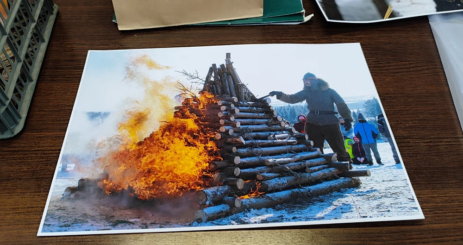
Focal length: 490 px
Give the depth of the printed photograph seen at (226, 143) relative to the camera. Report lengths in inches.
23.7 in.
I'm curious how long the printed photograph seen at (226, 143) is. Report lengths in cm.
41.0 cm.
